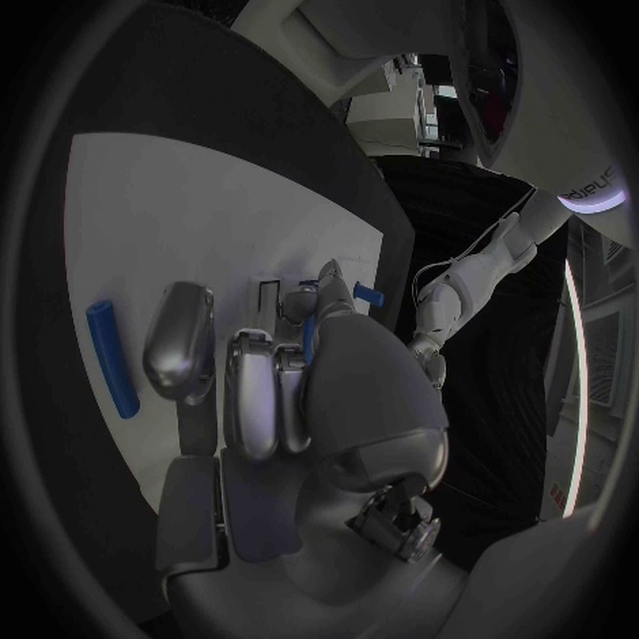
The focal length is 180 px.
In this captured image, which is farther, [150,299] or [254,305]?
[254,305]

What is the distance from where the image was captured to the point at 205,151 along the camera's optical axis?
3.00 inches

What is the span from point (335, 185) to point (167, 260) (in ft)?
0.559

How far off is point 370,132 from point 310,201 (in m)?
1.489

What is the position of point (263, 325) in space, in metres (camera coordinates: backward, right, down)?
(-0.138, -0.044, 0.004)

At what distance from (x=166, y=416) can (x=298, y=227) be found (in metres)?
0.158

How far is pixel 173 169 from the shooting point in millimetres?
65

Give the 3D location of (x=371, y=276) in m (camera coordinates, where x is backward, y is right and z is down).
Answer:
(-0.326, 0.097, -0.063)

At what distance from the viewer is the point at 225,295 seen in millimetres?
113

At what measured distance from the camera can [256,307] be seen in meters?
0.135

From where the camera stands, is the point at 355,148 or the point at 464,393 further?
the point at 464,393

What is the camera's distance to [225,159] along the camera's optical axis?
8.7cm

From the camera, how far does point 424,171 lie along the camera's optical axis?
1070 millimetres

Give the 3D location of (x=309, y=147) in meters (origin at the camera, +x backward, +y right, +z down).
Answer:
(-0.137, -0.008, -0.124)

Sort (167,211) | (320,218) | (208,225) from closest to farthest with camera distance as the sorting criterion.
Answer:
1. (167,211)
2. (208,225)
3. (320,218)

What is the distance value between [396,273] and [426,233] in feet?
3.097

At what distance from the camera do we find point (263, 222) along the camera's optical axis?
12.2 cm

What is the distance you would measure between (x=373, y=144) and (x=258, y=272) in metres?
1.647

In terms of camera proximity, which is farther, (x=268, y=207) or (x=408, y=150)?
(x=408, y=150)

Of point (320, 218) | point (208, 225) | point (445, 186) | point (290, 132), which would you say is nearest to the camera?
point (208, 225)

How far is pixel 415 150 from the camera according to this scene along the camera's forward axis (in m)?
1.084

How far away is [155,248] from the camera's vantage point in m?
0.070

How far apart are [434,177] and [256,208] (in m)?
1.496
